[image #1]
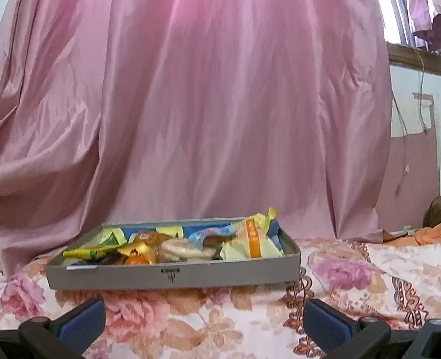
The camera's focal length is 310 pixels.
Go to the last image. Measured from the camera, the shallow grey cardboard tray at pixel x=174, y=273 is 357 mm away.
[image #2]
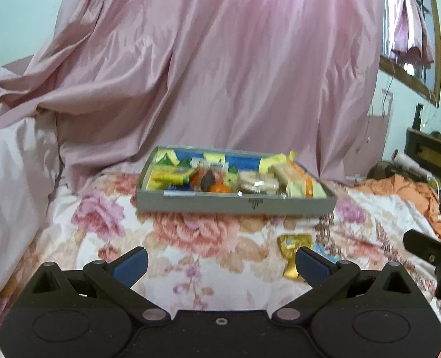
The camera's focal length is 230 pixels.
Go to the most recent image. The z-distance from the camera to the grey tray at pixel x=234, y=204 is 341 mm.
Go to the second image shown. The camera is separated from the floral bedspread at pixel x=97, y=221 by 332 mm.
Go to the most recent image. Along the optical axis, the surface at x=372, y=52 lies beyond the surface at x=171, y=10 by 97 mm.
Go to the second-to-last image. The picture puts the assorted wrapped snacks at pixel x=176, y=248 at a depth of 379 mm.
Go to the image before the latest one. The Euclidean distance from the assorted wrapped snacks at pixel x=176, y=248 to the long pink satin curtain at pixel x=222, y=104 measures 385 mm.
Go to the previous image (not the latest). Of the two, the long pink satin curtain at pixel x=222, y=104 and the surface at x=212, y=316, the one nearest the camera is the surface at x=212, y=316.
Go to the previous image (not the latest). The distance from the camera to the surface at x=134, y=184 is 691 mm.
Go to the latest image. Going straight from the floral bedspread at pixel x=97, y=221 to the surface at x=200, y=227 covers 174 mm.
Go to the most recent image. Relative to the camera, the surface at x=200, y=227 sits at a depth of 372 mm.
